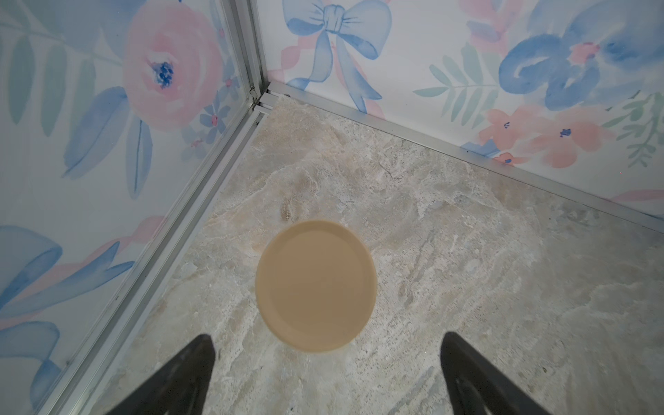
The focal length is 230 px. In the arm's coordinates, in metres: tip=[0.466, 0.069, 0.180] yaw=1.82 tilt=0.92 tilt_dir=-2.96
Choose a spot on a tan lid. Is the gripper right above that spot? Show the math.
Tan lid: pixel (316, 271)
Where the gripper would land: (321, 339)
Error right in the picture: about -0.003 m
Error up in the picture: about 0.037 m
Picture right, in the arm's axes = (cos(yaw), sin(yaw)) = (cos(1.82), sin(1.82)) = (-0.247, 0.969)
Picture up, in the arm's axes = (-sin(yaw), cos(yaw)) = (-0.969, -0.247)
Move = error right * picture right + error up * picture up = -0.003 * (-0.247, 0.969) + 0.037 * (-0.969, -0.247) = (-0.035, -0.012) m
Goal = tip + move = (0.466, 0.069) + (-0.035, -0.012) = (0.431, 0.057) m
Length of the move = sqrt((-0.035)^2 + (-0.012)^2) = 0.037 m
Lined up (within 0.02 m)? 0.037 >= 0.02, so no
